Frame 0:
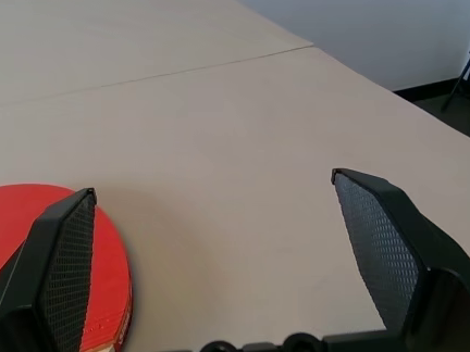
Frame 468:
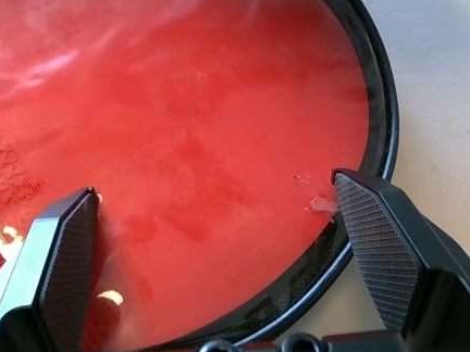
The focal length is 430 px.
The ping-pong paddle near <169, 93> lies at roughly 142mm from the camera.
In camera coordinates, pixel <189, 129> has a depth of 140mm.
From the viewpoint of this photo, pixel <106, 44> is 143mm away.
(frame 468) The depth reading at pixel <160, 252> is 127mm.
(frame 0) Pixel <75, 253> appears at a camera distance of 109mm.
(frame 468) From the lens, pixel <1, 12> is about 143mm away.
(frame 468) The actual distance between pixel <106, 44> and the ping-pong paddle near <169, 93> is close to 28mm.
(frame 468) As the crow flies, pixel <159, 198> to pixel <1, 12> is 86mm.
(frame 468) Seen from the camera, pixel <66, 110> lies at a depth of 135mm.
